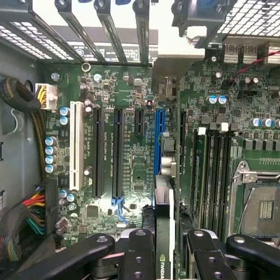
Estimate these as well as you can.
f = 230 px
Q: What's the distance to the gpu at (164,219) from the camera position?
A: Approximately 123 mm.
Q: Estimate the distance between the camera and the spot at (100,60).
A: Approximately 218 mm.
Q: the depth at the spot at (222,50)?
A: Approximately 217 mm.
